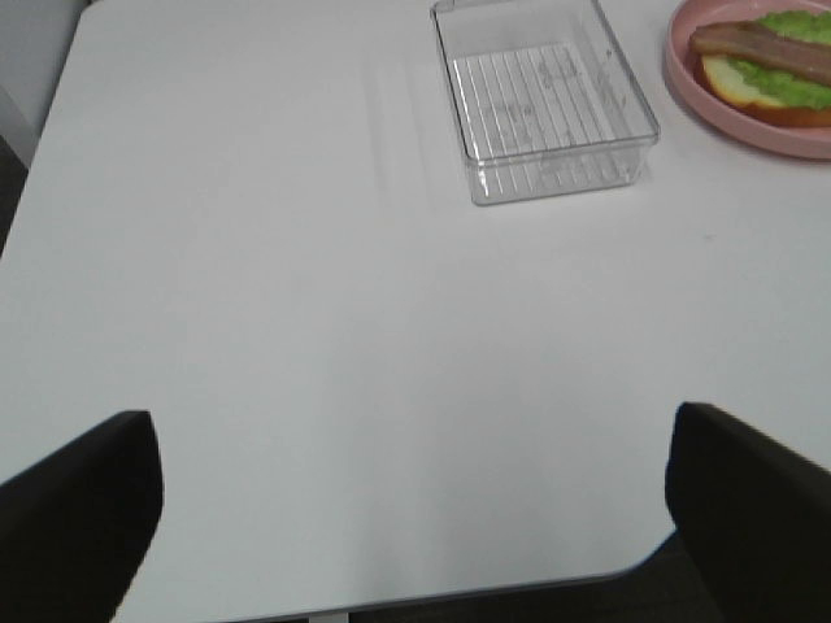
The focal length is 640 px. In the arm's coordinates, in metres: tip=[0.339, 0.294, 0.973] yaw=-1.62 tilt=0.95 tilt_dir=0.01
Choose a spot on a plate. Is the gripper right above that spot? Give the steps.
Plate: pixel (792, 142)
Spot straight below the gripper: (436, 612)
Error right in the picture ≈ 0.255 m
Error up in the picture ≈ 0.293 m
Picture right, in the arm's axes = (cos(yaw), sin(yaw)) = (cos(-1.62), sin(-1.62)) = (-0.049, -0.999)
Picture up, in the arm's axes = (-sin(yaw), cos(yaw)) = (0.999, -0.049)
Move = error right · picture right + error up · picture up = 0.255 · (-0.049, -0.999) + 0.293 · (0.999, -0.049) = (0.280, -0.269) m
Target = tip + move = (0.339, 0.294) + (0.280, -0.269) = (0.619, 0.025) m
Length of the move = √(0.280² + (-0.269)²) = 0.388 m
Lined up (within 0.02 m)? 0.388 ≥ 0.02, so no
